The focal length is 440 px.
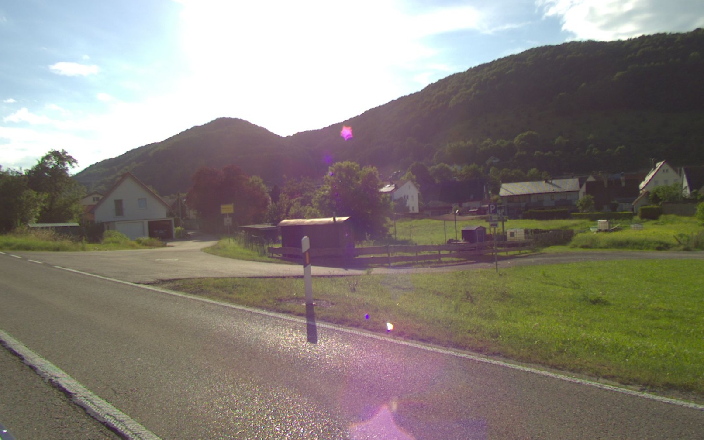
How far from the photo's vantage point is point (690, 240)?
3478 centimetres

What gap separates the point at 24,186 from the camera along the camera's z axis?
109ft

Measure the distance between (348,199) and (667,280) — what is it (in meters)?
33.0

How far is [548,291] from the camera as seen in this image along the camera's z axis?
36.4ft

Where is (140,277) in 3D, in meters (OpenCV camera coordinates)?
(-5.28, 1.39, 10.72)

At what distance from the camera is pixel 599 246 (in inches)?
1335

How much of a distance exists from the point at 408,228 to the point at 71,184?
45294 mm

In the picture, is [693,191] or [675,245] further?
[693,191]

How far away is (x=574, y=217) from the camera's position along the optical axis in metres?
72.8

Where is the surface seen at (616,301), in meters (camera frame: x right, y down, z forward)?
(5.65, 1.69, 9.55)

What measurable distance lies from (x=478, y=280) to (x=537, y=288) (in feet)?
6.22

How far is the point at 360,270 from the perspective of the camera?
16560 millimetres

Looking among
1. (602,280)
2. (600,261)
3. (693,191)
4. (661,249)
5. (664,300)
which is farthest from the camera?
(693,191)

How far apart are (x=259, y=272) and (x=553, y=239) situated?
114 ft

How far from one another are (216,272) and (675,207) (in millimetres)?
73821

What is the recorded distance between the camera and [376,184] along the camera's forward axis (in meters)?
49.9

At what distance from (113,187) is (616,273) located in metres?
54.4

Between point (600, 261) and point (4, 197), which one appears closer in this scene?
point (600, 261)

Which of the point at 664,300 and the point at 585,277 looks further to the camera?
the point at 585,277

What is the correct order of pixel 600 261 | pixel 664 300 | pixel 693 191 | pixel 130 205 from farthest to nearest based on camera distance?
pixel 693 191, pixel 130 205, pixel 600 261, pixel 664 300

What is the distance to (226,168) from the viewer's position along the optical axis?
201ft

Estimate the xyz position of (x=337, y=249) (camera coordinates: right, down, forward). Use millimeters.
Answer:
(-656, 1275, 19754)

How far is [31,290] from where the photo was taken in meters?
8.81
